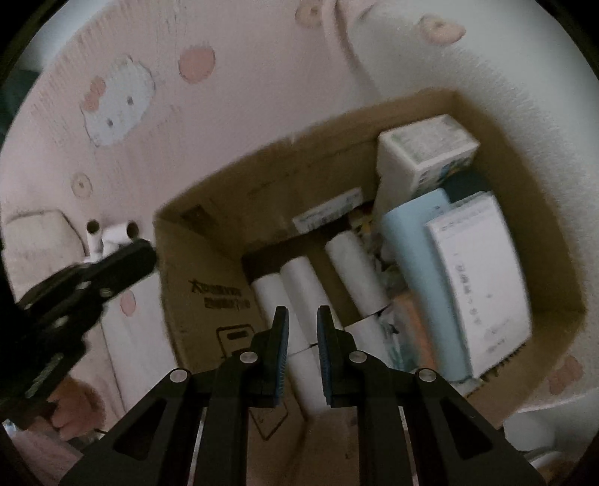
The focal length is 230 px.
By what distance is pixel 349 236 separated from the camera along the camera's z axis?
0.838ft

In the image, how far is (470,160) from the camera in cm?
14.3

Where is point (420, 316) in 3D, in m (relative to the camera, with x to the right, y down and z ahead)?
(0.094, 0.050, 0.156)

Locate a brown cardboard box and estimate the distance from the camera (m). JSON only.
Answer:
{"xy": [210, 239], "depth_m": 0.203}

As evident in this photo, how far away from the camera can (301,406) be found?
23.3cm

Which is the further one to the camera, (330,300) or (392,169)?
(330,300)

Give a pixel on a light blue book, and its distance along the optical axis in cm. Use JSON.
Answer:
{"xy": [416, 254], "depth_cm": 14.3}

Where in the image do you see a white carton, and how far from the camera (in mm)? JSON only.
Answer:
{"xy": [423, 150], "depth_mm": 135}

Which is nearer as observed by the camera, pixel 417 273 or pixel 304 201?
pixel 417 273

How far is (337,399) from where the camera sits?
0.222 feet

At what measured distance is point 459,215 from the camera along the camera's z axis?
0.130 m

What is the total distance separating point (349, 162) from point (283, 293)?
170mm

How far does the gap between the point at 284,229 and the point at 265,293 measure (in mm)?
91

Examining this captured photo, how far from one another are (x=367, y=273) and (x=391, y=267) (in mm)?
27

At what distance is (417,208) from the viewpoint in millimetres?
146

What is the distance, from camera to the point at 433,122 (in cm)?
14.0

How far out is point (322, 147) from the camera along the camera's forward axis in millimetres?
148

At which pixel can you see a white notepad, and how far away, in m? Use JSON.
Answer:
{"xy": [479, 277], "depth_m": 0.125}

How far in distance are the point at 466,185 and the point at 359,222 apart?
0.134m

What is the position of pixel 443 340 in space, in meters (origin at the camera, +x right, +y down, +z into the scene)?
(0.106, 0.066, 0.138)
